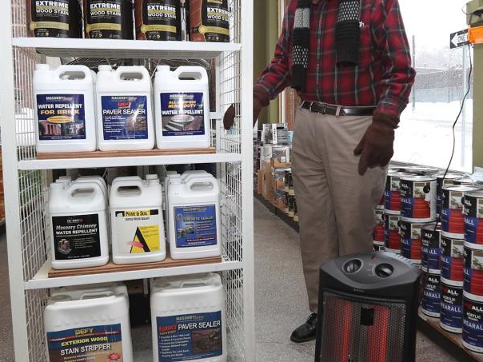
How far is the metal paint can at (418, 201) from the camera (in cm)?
210.2
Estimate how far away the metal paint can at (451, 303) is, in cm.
188.7
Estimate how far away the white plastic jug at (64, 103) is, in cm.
155.9
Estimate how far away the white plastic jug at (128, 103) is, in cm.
160.2
